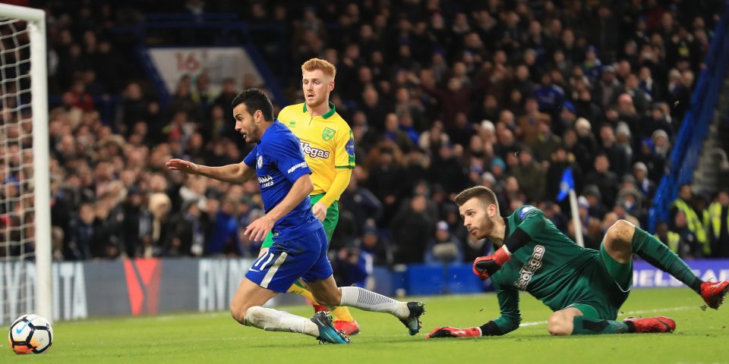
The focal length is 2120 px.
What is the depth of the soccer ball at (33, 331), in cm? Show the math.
Endpoints: (8, 334), (53, 334)
Physical size ≈ 33.7 cm
Size in the image = 53 − 8 = 45 px
Depth = focal length × physical size / size in the image = 2120 × 33.7 / 45 = 1587.6 cm
